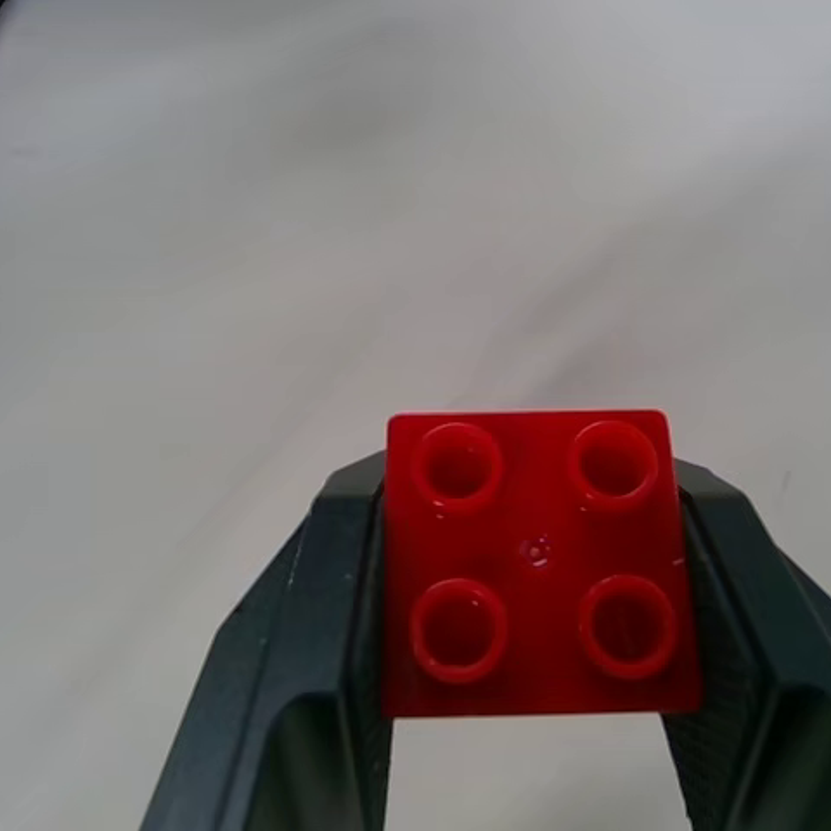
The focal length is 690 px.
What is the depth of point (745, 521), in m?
0.073
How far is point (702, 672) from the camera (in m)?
0.069
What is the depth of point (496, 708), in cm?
6.8
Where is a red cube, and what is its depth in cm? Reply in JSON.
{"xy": [539, 598], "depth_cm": 7.1}
